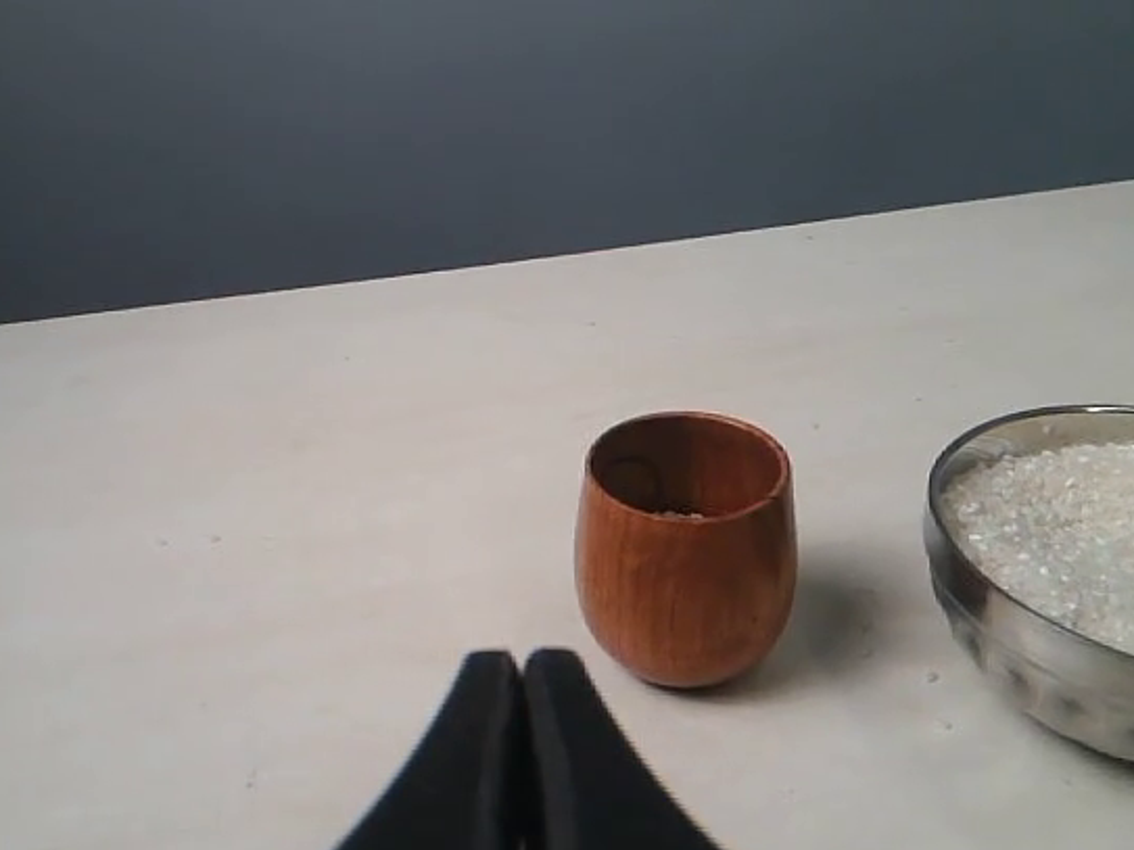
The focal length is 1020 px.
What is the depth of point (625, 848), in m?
0.076
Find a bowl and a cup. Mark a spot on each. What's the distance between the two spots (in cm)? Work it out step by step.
Bowl: pixel (1112, 700), depth ≈ 28.3 cm
Cup: pixel (704, 562), depth ≈ 31.6 cm
Gap in the image plane ≈ 10.9 cm
Depth gap = 31.6 − 28.3 = 3.3 cm
Distance = √(gap in the image plane² + depth gap²) = √(10.9² + 3.3²) = 11.4 cm
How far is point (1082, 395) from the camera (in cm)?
51.5
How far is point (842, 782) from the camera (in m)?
0.325
